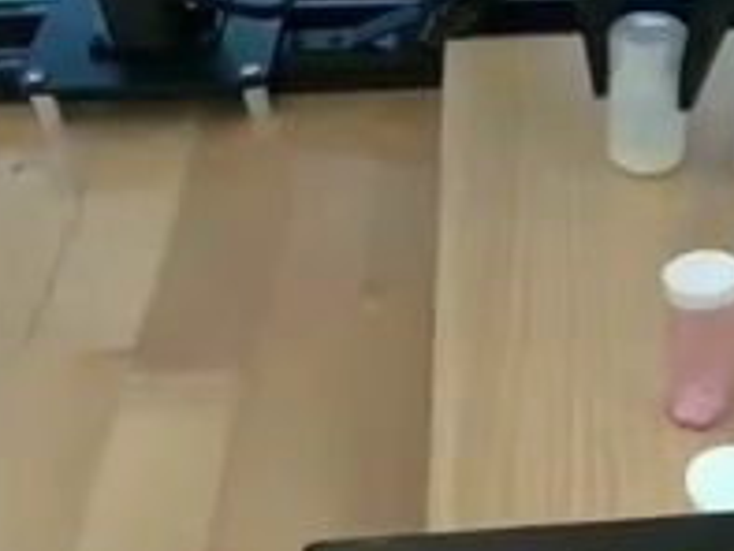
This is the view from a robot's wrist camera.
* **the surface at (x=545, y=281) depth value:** 489 mm
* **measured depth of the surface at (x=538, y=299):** 480 mm
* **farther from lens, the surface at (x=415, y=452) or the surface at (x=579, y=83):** the surface at (x=579, y=83)
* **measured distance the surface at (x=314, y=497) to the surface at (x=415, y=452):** 43 mm
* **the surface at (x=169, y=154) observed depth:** 670 mm
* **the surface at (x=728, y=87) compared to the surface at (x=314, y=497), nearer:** the surface at (x=314, y=497)
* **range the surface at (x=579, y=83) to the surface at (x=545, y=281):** 145 mm
